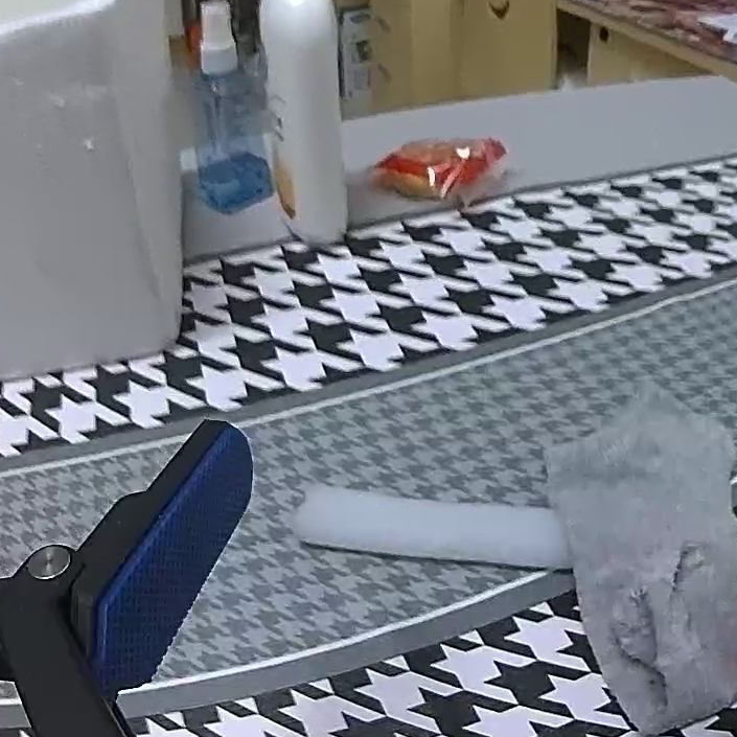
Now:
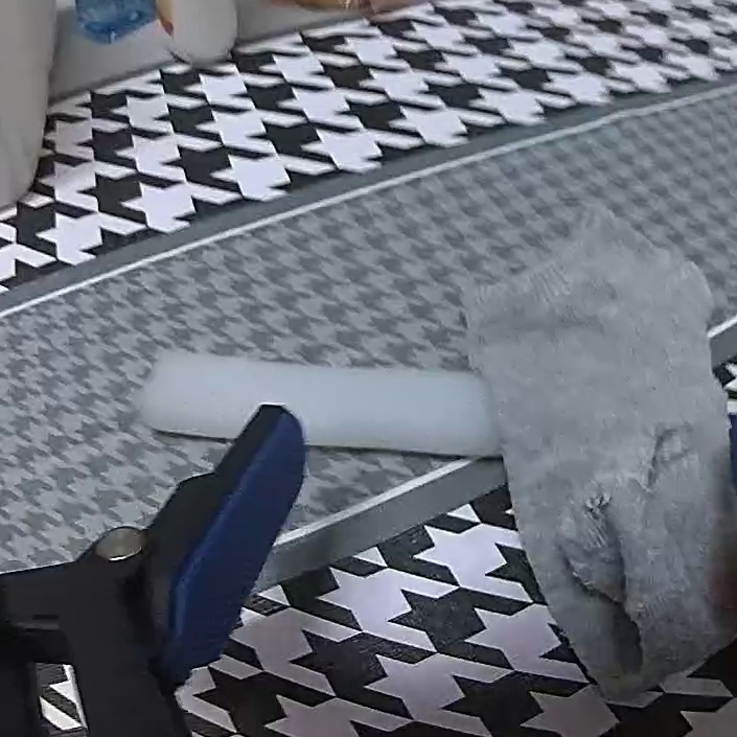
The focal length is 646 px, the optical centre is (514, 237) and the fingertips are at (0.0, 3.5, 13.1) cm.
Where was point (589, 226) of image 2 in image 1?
[641, 398]
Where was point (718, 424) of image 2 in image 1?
[732, 543]
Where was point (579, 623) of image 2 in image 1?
[624, 686]
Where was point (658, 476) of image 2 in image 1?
[682, 578]
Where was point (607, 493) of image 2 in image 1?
[646, 586]
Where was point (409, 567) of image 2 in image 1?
[500, 645]
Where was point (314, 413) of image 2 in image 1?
[430, 535]
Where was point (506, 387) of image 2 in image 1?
[575, 517]
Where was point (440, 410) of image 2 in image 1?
[526, 535]
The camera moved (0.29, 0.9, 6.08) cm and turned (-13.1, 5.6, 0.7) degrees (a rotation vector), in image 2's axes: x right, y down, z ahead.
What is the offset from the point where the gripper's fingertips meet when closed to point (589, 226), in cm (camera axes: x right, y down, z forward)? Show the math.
Match in image 1: (641, 398)
Lens distortion: too large to triangulate
Depth by eye ≈ 19.3 cm
Right of the camera = (x - centre x) · depth / focal length = (589 - 514) · 19.3 / 646 = 2.2 cm
Down from the camera = (y - centre y) · depth / focal length = (226 - 237) · 19.3 / 646 = -0.3 cm
Offset = (right, down, depth) - fingertips = (2.2, -0.3, 19.3) - (0.0, 3.5, 13.1) = (2.2, -3.8, 6.2) cm
Between the fingers? no
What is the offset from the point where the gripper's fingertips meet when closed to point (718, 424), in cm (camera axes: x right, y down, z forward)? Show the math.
Match in image 1: (732, 543)
Lens distortion: too large to triangulate
Depth by eye ≈ 13.9 cm
Right of the camera ≈ 4.7 cm
Down from the camera ≈ 4.3 cm
Offset = (right, down, depth) - fingertips = (4.7, 4.3, 13.9) - (0.0, 3.5, 13.1) = (4.7, 0.8, 0.8) cm
Between the fingers? maybe
